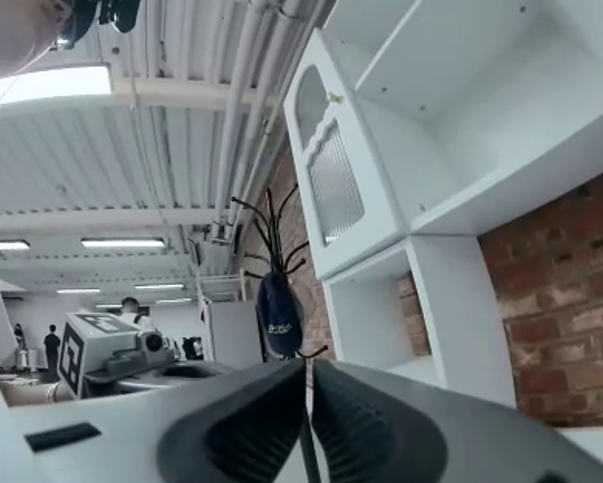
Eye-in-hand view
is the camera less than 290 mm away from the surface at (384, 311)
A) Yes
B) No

B

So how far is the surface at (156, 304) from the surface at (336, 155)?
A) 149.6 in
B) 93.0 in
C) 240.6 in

C

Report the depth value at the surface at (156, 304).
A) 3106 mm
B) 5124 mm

B

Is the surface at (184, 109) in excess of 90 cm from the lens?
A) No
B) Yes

B

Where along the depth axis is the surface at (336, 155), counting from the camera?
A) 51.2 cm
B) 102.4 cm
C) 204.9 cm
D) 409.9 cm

A

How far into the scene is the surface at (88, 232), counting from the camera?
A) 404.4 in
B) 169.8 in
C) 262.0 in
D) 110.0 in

D

